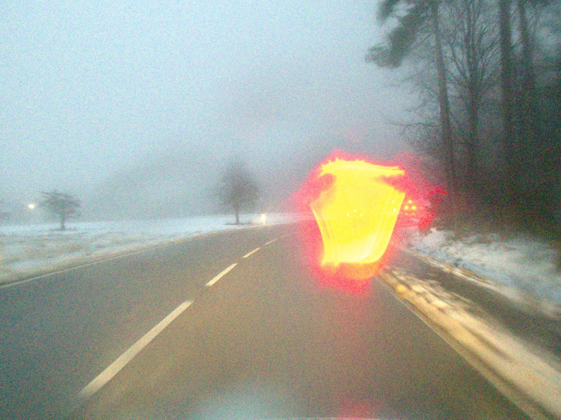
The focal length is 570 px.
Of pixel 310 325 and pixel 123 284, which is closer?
pixel 310 325

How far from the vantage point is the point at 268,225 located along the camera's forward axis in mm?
48141

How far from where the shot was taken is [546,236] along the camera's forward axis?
57.1 feet

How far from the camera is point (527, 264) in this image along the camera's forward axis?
15006mm

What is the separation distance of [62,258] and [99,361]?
438 inches

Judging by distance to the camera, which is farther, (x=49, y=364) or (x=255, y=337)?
(x=255, y=337)

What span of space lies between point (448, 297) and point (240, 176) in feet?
166

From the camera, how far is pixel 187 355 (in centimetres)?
593

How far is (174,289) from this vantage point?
10.2 metres

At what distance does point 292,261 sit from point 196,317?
26.9ft

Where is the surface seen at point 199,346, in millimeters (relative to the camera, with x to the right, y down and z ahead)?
(-882, 1426, 6285)

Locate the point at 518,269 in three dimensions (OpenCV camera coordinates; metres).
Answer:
(6.30, 1.51, 15.02)

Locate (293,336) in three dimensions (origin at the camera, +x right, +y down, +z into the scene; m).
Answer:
(0.15, 1.43, 6.77)

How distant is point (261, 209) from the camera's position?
48208 mm

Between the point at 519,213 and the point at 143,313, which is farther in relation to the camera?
the point at 519,213

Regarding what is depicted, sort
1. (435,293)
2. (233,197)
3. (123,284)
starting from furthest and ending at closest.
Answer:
(233,197) → (123,284) → (435,293)

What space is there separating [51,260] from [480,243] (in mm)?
14146

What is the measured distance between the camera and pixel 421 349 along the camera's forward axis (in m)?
6.33

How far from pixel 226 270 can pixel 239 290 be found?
3040mm

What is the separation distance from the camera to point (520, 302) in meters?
8.77

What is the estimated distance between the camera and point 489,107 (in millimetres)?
16272

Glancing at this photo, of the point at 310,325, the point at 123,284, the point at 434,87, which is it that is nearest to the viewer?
the point at 310,325

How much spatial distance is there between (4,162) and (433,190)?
120 ft
